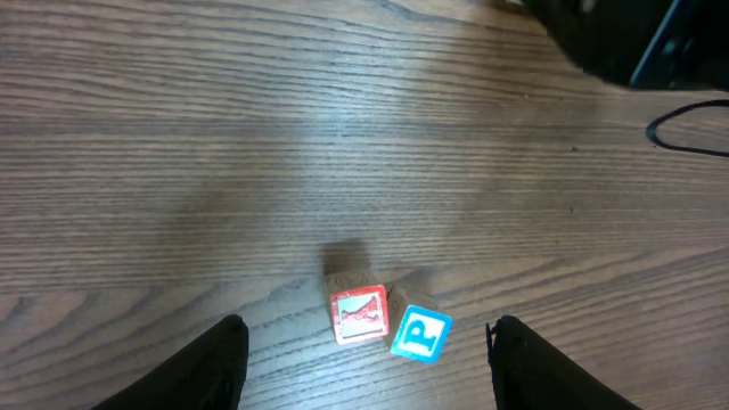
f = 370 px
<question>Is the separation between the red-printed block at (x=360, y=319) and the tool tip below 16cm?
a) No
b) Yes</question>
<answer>b)</answer>
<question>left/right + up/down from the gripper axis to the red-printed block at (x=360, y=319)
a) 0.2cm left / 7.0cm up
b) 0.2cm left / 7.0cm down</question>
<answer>b)</answer>
